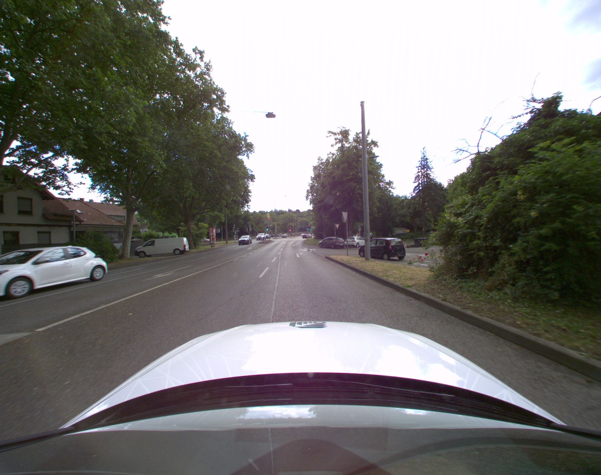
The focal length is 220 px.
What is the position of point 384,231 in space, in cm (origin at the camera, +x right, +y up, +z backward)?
(1638, 89, -4636)

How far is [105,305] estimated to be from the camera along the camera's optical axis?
536cm

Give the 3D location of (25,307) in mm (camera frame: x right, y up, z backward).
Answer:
(-6929, -1756, -5587)

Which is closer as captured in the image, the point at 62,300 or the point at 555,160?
the point at 555,160

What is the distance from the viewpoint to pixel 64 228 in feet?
65.9

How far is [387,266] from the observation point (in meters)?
10.1

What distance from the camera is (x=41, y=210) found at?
18395 millimetres

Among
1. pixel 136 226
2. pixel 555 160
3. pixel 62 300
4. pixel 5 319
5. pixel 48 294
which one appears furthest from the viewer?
pixel 136 226

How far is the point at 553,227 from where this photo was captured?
359cm

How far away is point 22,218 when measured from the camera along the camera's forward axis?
1726cm

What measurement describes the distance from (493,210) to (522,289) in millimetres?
1583

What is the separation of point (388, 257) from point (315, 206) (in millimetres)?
26294

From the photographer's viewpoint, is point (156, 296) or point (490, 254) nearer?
point (490, 254)

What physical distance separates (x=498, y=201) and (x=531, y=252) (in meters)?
1.21

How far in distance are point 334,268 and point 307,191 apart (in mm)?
46117

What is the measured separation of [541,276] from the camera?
13.4 feet

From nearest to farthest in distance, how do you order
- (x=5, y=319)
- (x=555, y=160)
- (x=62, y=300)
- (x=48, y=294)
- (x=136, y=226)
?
(x=555, y=160) → (x=5, y=319) → (x=62, y=300) → (x=48, y=294) → (x=136, y=226)

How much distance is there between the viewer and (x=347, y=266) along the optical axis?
1152 cm

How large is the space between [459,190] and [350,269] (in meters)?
5.99

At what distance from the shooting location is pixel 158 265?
1512cm

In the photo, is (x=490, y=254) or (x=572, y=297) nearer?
(x=572, y=297)

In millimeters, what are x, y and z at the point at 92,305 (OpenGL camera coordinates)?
(-5066, -1642, -5374)

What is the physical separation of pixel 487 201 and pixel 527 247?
3.50 feet
